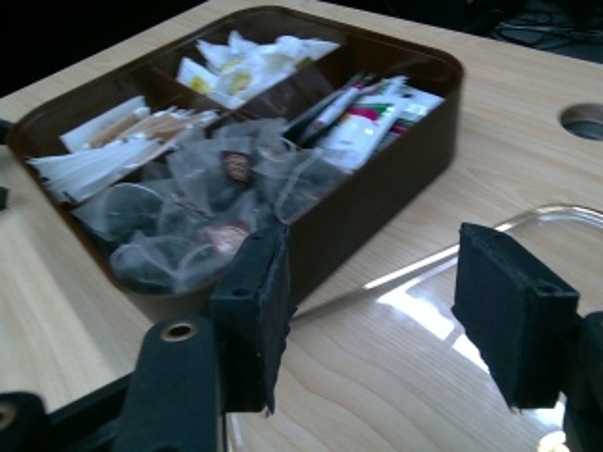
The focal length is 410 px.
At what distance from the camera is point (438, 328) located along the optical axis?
8.40 inches

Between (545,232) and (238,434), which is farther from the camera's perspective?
(545,232)

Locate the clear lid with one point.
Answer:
[598,274]

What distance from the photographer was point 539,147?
0.941ft

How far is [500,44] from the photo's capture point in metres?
0.393

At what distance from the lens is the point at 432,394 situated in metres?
0.192

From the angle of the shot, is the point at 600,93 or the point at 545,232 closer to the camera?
the point at 545,232

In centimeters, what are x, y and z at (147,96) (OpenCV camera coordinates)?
(-13.4, -11.4, 37.2)

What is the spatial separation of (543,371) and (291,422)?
154 millimetres

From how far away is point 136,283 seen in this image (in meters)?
0.202

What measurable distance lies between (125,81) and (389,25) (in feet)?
0.954

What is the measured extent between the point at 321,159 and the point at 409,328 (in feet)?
0.348

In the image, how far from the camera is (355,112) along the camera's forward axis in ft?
0.932

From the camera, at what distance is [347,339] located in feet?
0.722

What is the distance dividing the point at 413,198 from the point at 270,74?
0.158 m

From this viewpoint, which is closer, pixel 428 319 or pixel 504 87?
pixel 428 319

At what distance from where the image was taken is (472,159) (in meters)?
0.293

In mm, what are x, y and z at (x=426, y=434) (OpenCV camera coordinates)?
(58, 95, 182)
